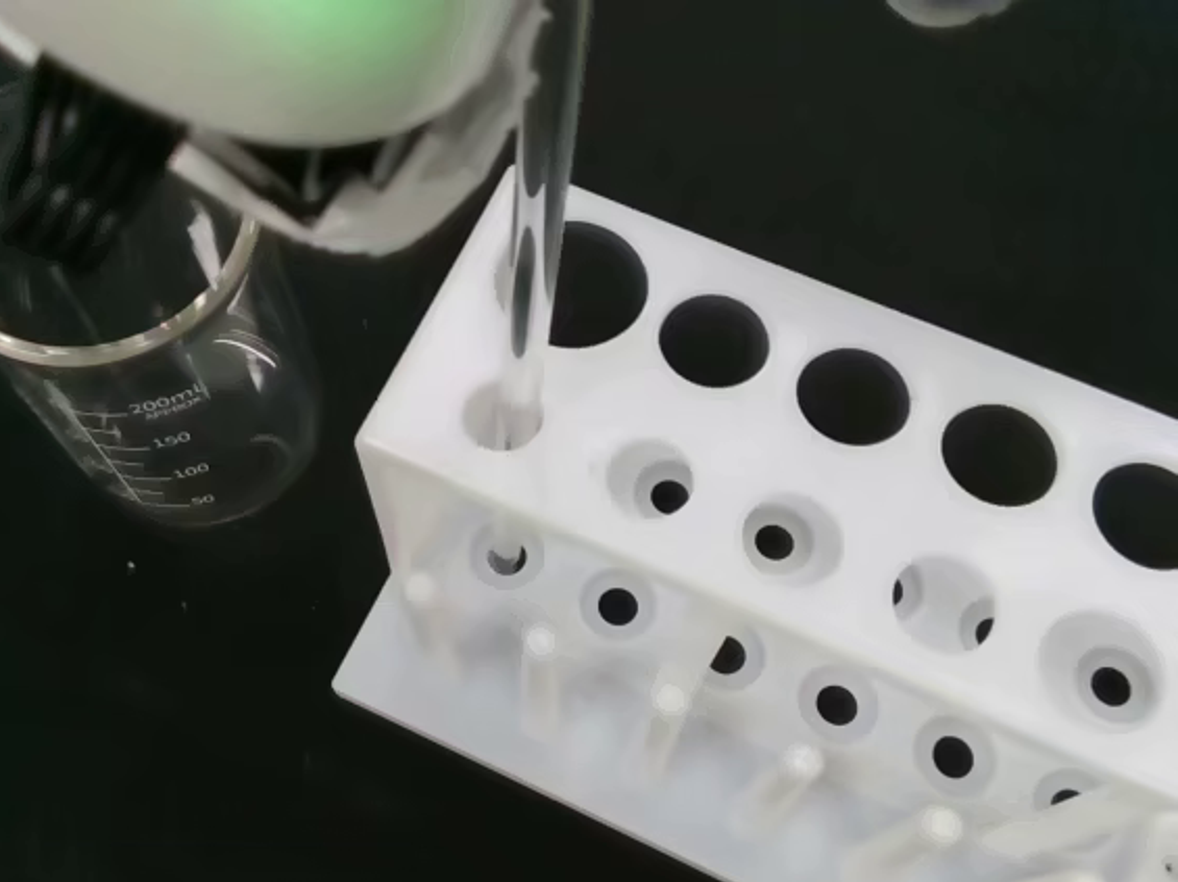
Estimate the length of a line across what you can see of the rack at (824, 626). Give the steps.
True size ≈ 13.2 cm
Edge pixels: (707, 873), (921, 319)
Size in pixels = √((921 - 707)² + (873 - 319)²) = 594 px
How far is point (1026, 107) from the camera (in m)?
0.374
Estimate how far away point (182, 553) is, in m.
0.324
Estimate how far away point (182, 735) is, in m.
0.307
